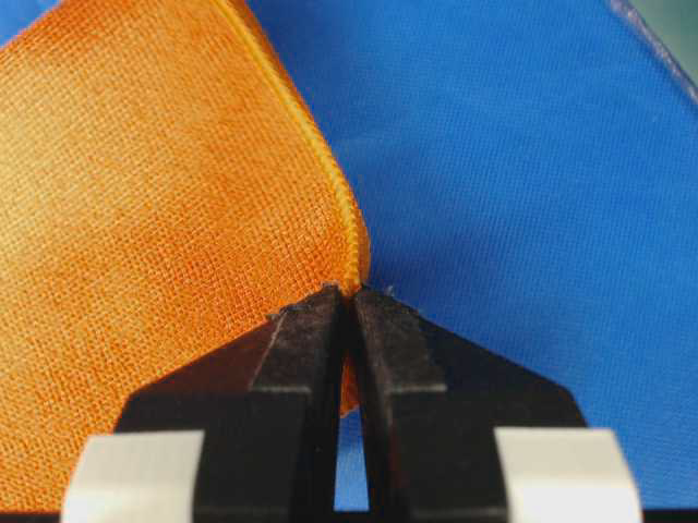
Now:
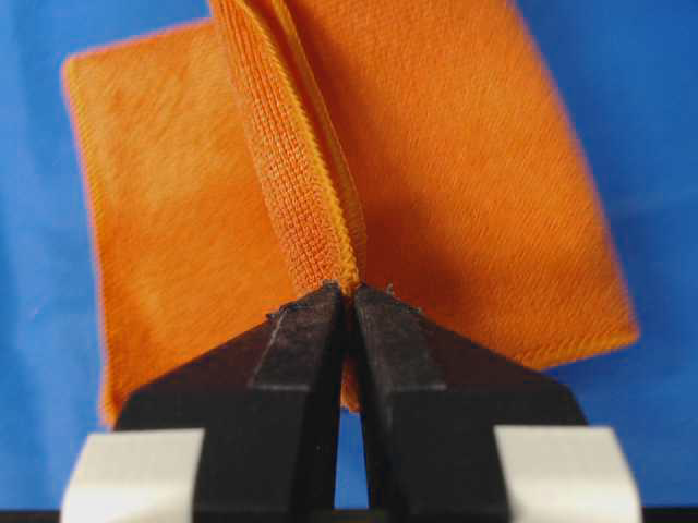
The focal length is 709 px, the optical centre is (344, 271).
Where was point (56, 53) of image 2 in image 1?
out of view
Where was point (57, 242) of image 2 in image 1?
out of view
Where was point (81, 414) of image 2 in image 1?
out of view
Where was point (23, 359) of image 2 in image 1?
out of view
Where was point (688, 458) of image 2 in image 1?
out of view
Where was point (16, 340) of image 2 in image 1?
out of view
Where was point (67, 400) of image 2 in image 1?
out of view
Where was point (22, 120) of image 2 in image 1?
out of view
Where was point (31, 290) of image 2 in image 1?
out of view
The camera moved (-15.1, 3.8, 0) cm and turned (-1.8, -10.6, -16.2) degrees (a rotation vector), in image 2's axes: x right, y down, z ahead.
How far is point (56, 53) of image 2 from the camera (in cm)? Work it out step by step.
Match in image 1: out of view, so can't triangulate
Estimated depth ≈ 27.8 cm
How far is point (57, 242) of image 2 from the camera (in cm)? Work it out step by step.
Match in image 1: out of view, so can't triangulate
Estimated depth ≈ 25.8 cm
